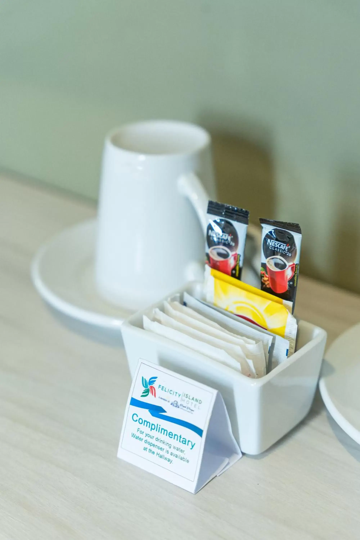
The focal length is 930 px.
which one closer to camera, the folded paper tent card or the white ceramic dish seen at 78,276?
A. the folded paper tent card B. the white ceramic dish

A

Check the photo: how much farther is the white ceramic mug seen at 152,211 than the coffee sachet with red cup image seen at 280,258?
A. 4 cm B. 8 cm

B

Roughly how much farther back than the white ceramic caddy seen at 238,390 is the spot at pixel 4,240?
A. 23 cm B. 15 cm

A

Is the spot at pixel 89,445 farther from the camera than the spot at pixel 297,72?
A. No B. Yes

A

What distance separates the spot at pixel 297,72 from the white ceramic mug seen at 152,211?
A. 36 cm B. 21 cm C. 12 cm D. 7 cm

C

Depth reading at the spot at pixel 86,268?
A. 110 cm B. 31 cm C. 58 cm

C

